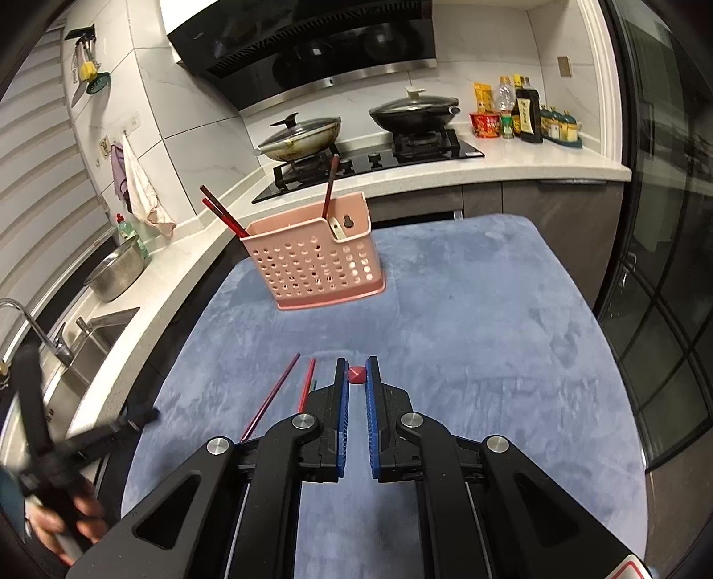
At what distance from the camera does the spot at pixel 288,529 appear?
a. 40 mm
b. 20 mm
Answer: a
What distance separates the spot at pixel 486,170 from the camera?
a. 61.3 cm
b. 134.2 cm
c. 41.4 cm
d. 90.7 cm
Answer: a
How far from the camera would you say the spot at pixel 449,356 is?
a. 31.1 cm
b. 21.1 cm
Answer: a
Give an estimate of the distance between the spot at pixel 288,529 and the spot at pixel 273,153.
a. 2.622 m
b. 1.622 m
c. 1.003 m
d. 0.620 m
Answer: c
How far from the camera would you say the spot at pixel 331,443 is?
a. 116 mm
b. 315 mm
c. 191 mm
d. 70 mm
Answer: d
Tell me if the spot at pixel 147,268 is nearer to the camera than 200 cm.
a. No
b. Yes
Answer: b
